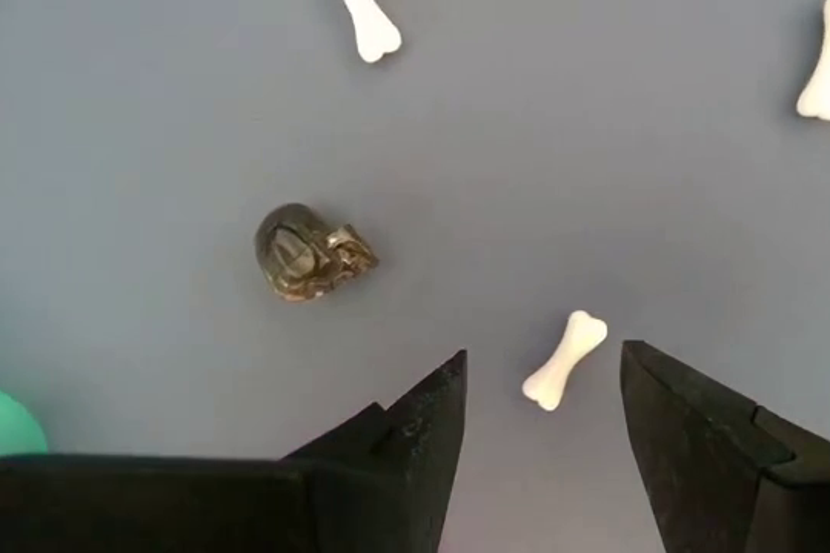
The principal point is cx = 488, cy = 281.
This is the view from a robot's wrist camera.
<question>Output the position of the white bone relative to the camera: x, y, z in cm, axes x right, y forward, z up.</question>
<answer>1.8, 11.6, -1.9</answer>
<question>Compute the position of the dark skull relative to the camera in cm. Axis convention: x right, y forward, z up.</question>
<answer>-3.7, 10.5, 0.6</answer>
